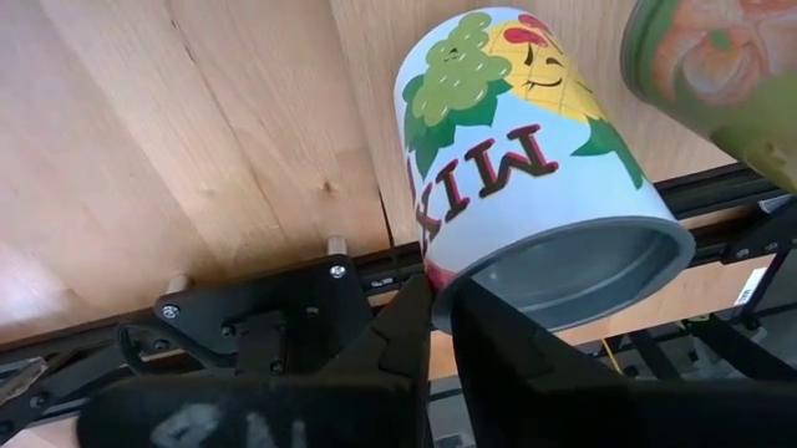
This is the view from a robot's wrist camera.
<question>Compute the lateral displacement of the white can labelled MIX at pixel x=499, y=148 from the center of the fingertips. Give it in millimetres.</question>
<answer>Right 14 millimeters.</answer>
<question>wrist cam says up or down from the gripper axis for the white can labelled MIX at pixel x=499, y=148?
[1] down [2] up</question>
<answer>2</answer>
